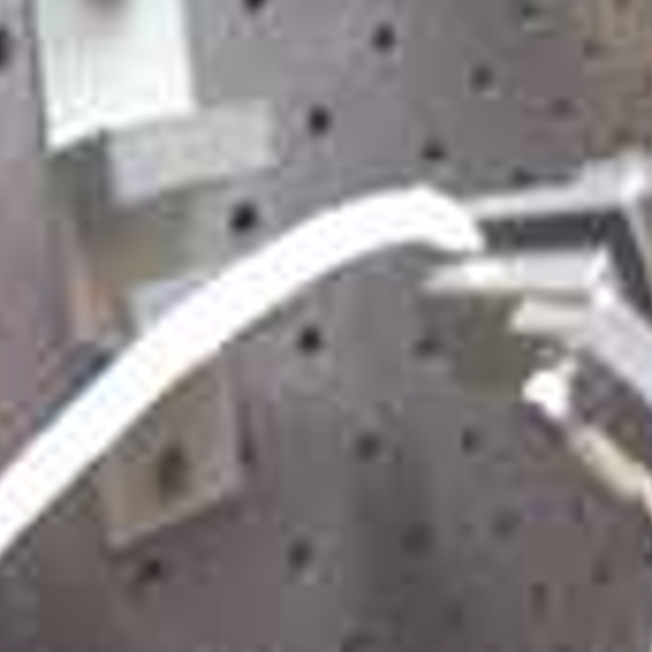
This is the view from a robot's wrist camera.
Prompt: Seen from the camera, which is farther off, the point at (504,34) or the point at (94,504)?
Response: the point at (504,34)

Prompt: Is the point at (72,208) farther from the camera than the point at (238,26)? Reply YES or NO.
Response: NO

Prompt: Which one is closer up, the point at (170,238) or the point at (291,602)?
Response: the point at (170,238)

Prompt: Report the depth value at the point at (443,3).
Response: 189 mm

Prompt: Give me the direct distance from the point at (443,3) to the point at (504,34).
Response: 24 mm

Prompt: how far away is the point at (238,26) from the point at (291,602)
Response: 90 mm

